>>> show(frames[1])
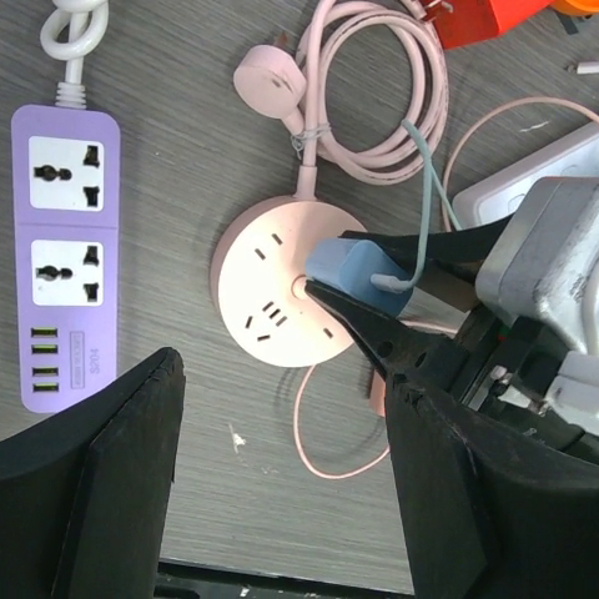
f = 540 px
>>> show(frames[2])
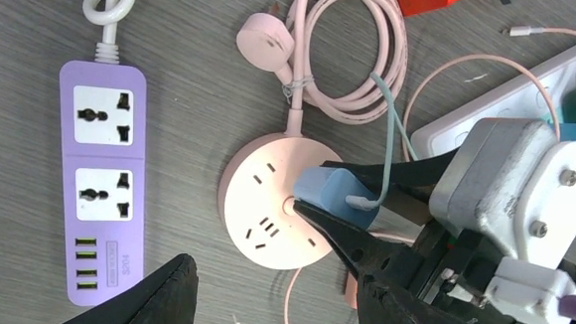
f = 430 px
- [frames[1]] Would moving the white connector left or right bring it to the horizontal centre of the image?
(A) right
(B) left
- B
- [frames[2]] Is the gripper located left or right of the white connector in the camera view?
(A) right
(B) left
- B
